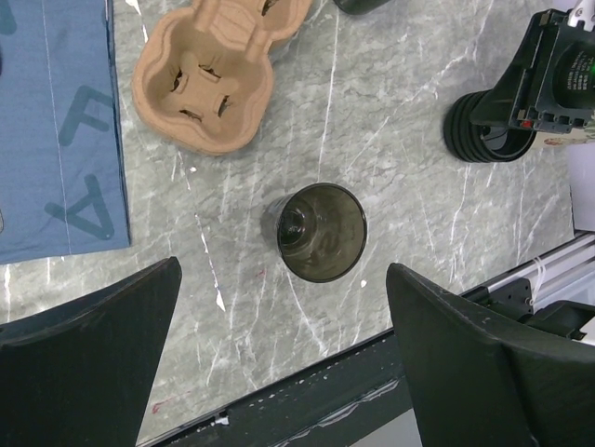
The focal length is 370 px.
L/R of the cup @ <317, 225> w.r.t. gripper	right
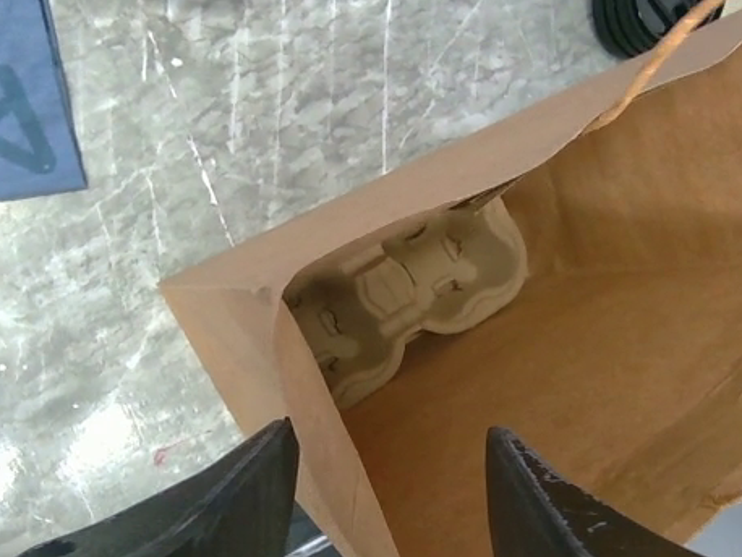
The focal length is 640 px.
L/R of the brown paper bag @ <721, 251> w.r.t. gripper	right
